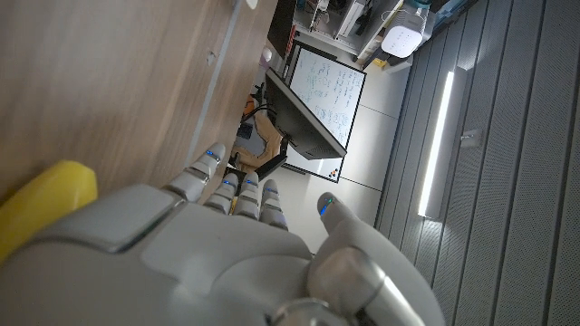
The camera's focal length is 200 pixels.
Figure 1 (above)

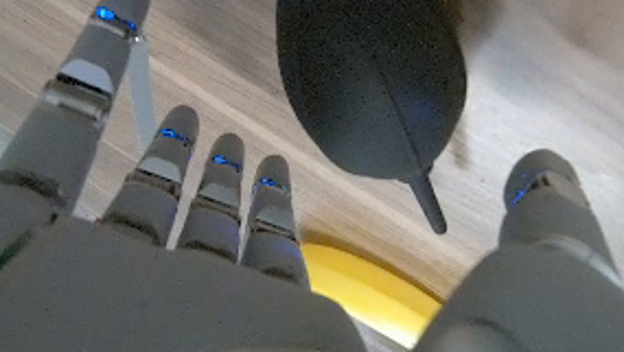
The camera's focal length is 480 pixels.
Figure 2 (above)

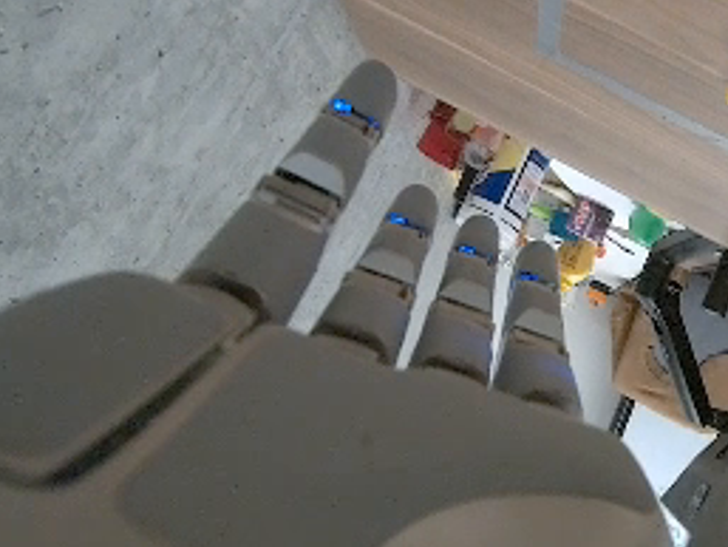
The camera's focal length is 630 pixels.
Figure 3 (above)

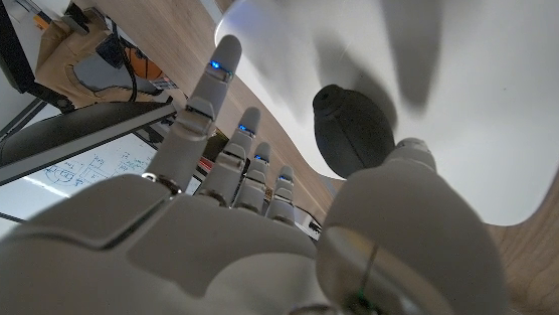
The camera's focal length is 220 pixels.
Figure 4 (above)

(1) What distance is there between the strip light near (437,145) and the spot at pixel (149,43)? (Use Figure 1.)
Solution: Around 2.07 metres
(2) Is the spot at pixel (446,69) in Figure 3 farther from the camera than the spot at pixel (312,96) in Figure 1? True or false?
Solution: False
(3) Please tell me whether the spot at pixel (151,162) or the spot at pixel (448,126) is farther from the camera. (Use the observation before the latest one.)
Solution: The spot at pixel (448,126)
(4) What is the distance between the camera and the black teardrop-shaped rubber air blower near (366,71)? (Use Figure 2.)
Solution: Around 0.12 metres
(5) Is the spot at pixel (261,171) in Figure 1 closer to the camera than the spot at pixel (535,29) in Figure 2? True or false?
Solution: False
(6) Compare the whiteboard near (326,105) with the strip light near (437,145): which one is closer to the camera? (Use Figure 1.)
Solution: The strip light
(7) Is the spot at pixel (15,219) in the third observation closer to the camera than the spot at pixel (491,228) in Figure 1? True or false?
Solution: True
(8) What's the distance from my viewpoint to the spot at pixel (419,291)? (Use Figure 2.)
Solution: Around 0.33 metres
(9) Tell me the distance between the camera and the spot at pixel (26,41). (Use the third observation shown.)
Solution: Around 0.41 metres
